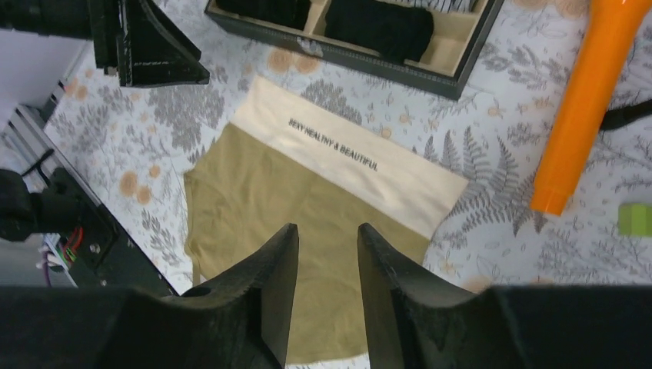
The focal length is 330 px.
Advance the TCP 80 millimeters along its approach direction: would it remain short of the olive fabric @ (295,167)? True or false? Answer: True
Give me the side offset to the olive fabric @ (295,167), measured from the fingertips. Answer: For the olive fabric @ (295,167): 4.0 centimeters left.
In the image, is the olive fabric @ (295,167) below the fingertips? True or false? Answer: False.
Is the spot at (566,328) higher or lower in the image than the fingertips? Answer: In the image, the spot at (566,328) appears lower than the fingertips.
